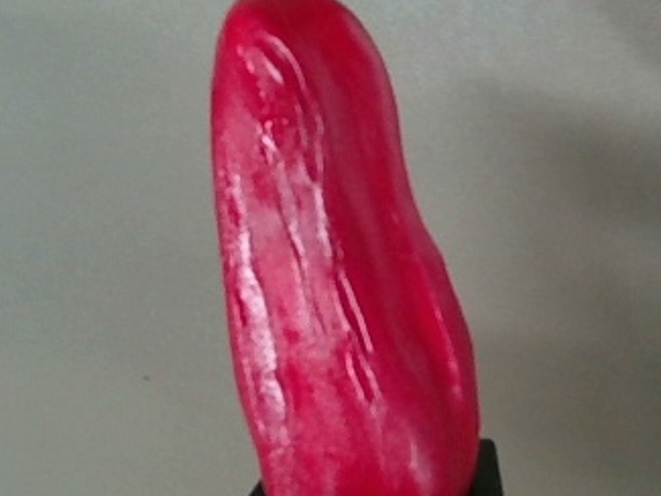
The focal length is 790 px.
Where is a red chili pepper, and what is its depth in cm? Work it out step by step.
Pixel: (350, 338)
Endpoints: (232, 356), (464, 323)
Size in pixels = sqrt((464 - 232)^2 + (356 - 323)^2) = 234 px
True size ≈ 3.4 cm
Distance from the camera = focal length * true size / size in pixels = 790 * 3.4 / 234 = 11.5 cm
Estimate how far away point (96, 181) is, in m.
0.312
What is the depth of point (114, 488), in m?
0.338
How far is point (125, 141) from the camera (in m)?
0.307
